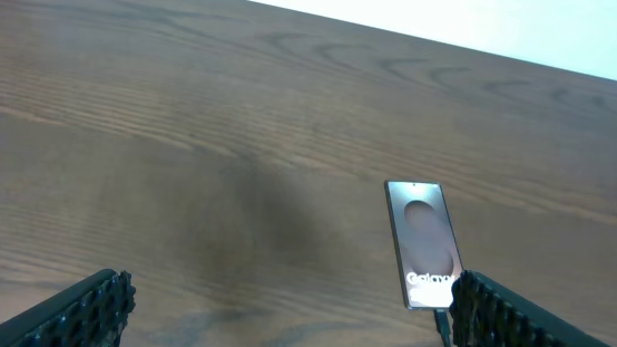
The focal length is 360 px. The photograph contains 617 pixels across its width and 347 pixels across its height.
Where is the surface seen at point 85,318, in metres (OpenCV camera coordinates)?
(-0.051, 0.033, 0.081)

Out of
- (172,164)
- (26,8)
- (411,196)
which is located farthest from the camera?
(26,8)

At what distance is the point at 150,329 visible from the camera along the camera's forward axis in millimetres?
342

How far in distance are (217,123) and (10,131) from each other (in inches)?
9.82

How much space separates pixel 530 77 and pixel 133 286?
0.740m

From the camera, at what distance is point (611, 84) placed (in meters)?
0.730

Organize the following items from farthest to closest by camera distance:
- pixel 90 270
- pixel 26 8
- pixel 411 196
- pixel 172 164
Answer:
pixel 26 8
pixel 411 196
pixel 172 164
pixel 90 270

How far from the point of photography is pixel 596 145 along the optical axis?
0.619 meters

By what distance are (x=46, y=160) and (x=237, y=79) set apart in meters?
0.271

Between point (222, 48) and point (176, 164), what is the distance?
23.0cm

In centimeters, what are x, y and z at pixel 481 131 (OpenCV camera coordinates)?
(27.4, -6.8, 58.3)

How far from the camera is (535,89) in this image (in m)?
0.672

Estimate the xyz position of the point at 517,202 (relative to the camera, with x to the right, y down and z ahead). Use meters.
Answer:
(0.292, 0.040, 0.519)

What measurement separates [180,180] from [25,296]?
0.187 m

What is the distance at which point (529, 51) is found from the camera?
0.701 metres

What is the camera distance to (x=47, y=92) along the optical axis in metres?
0.460

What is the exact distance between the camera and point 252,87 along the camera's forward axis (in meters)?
0.537

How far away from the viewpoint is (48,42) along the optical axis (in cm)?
50.6

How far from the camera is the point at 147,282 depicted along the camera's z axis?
0.363 metres

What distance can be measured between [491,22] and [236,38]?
458 mm

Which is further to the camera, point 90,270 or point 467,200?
point 467,200

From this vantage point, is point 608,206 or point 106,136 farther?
point 608,206

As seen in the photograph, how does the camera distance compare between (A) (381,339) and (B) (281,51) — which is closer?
(A) (381,339)
